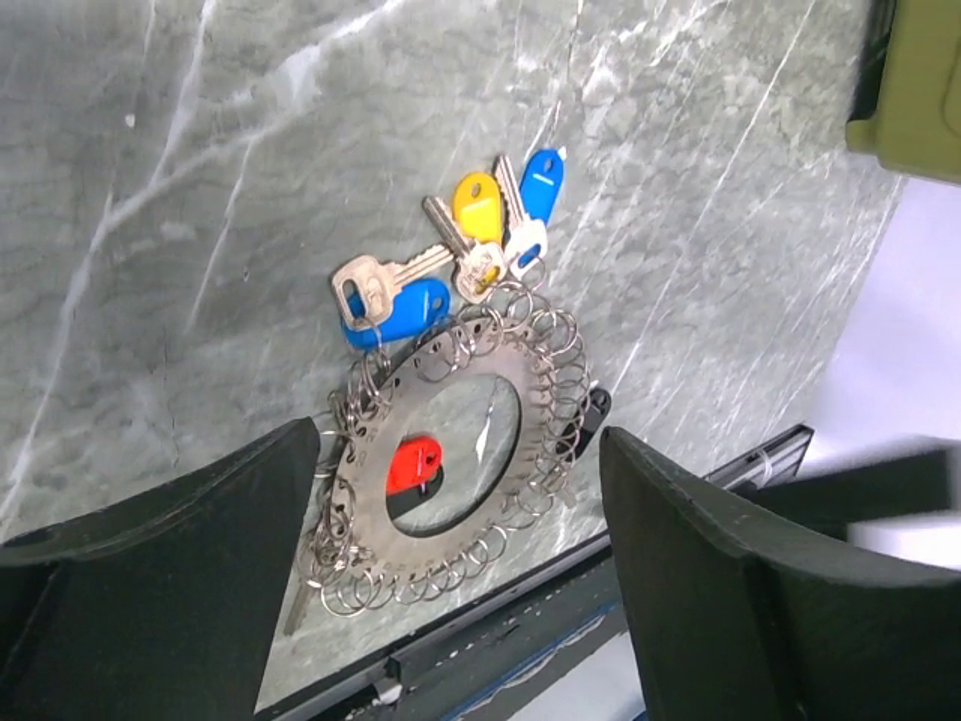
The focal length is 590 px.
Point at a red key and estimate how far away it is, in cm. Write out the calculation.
Pixel: (415, 464)
Edge pixels: (409, 488), (423, 436)
Size in pixels = sqrt((423 - 409)^2 + (488 - 436)^2) = 54 px
Actual size: about 2.4 cm
Depth = focal length * actual size / size in pixels = 590 * 2.4 / 54 = 26.2 cm
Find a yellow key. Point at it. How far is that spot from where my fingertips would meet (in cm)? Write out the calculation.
Where the fingertips would meet: pixel (455, 434), depth: about 14.9 cm
Yellow key: pixel (478, 206), depth: about 22.8 cm
Forward = object depth - fingertip depth = 22.8 - 14.9 = 7.9 cm
Right of the fingertips: about 0.6 cm
Down from the fingertips: about -7.9 cm
Straight-line distance = sqrt(forward^2 + right^2 + down^2) = sqrt(7.9^2 + 0.6^2 + (-7.9)^2) = 11.2 cm
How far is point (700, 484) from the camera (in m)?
0.10
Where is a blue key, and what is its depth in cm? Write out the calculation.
Pixel: (542, 181)
Edge pixels: (531, 214), (552, 149)
Size in pixels = sqrt((552 - 531)^2 + (214 - 149)^2) = 68 px
Actual size: about 2.8 cm
Depth = focal length * actual size / size in pixels = 590 * 2.8 / 68 = 24.3 cm
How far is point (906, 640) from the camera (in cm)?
4.7
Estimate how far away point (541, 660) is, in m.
0.45
